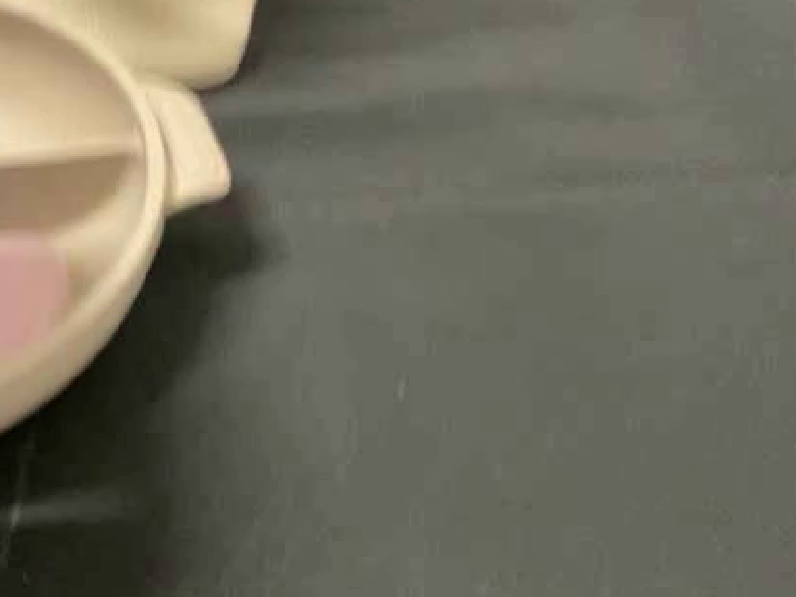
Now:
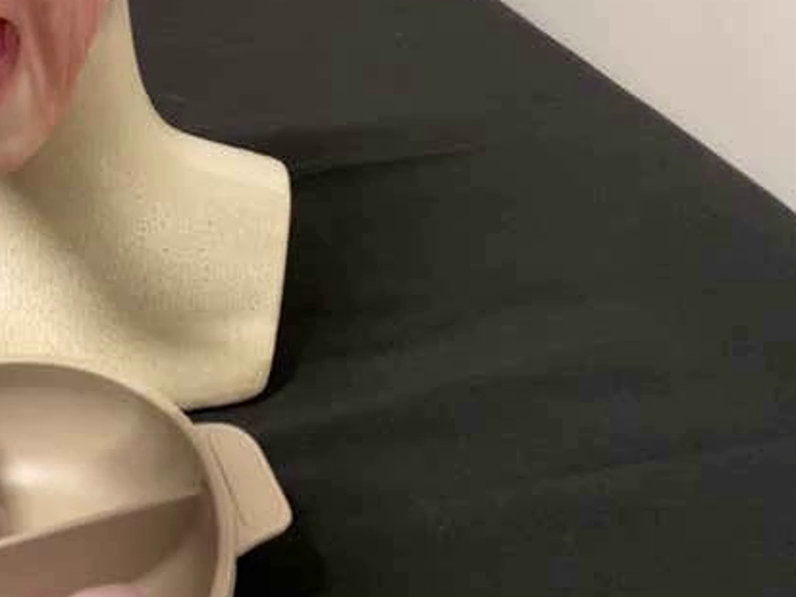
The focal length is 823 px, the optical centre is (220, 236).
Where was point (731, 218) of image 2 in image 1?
out of view
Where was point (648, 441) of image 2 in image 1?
[621, 168]
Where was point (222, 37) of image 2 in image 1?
out of view
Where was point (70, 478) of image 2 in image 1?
[0, 131]
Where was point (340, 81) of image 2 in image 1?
out of view
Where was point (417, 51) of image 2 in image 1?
out of view
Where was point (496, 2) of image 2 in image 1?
out of view
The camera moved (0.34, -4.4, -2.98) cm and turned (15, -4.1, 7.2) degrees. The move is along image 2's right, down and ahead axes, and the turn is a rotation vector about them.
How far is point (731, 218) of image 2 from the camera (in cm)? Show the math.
Same point in image 1: out of view, so can't triangulate
Estimated depth ~ 41.8 cm
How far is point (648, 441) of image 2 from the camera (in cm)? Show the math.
Same point in image 1: (621, 168)
Lens distortion: too large to triangulate
Estimated depth ~ 31.2 cm
